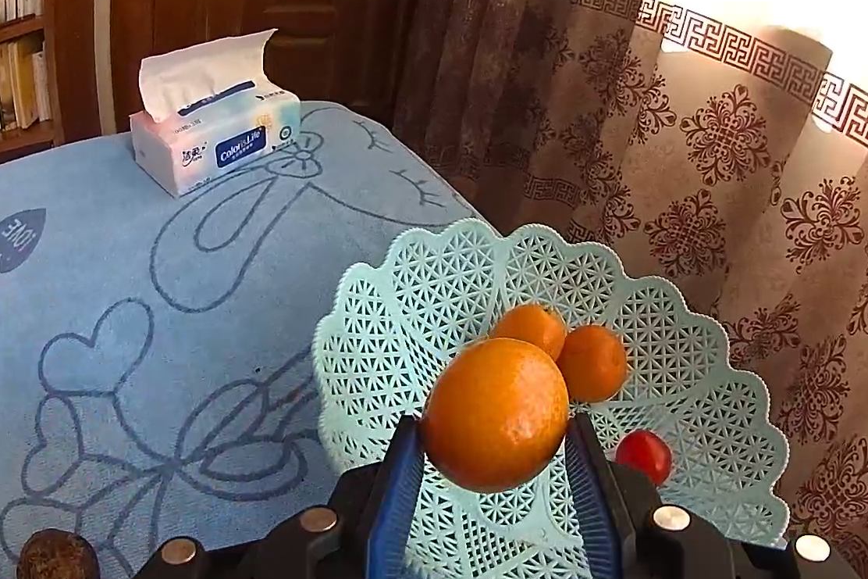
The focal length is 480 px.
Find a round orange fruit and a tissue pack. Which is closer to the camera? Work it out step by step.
Round orange fruit: at (496, 411), depth: about 10.6 cm
Tissue pack: at (223, 115), depth: about 29.7 cm
Compare the depths: 10.6 < 29.7
Closer: round orange fruit
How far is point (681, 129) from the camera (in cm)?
54.7
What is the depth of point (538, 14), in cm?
74.9
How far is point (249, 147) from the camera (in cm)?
32.7
